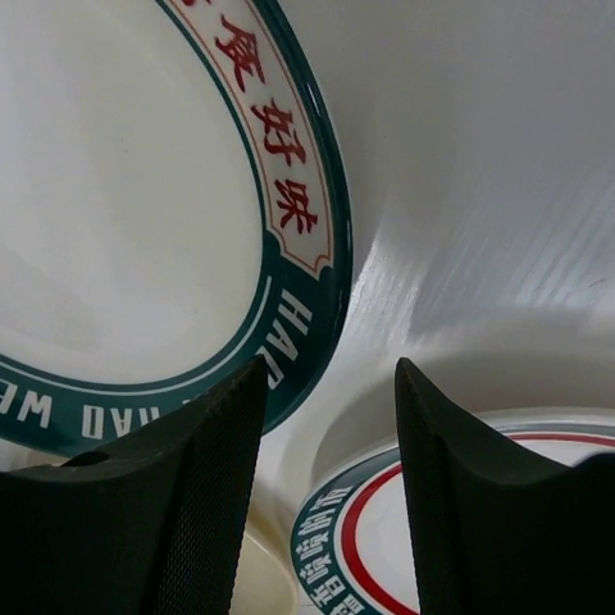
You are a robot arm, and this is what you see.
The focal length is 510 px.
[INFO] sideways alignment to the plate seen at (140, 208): left: 5 cm
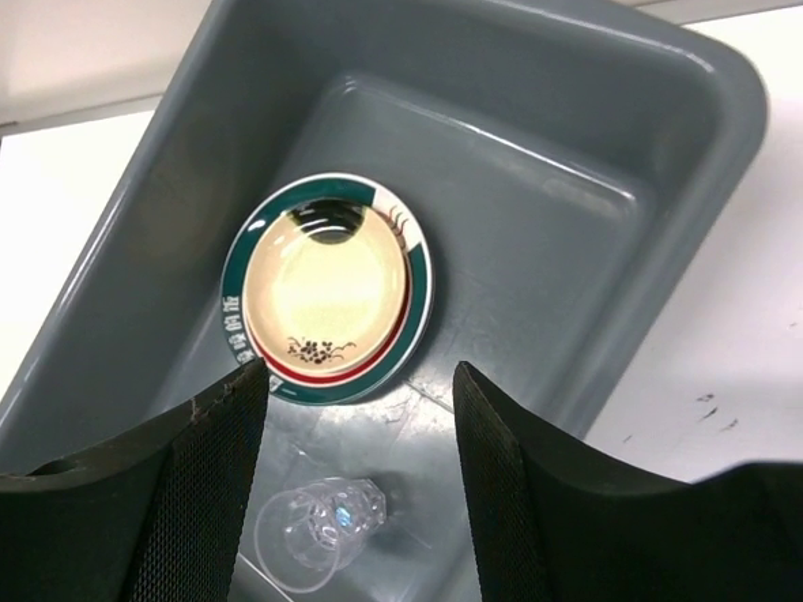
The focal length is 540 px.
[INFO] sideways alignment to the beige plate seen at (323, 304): left: 5 cm
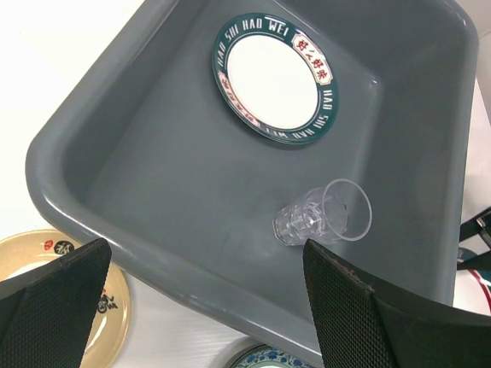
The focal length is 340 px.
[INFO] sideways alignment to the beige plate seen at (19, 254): left: 17 cm
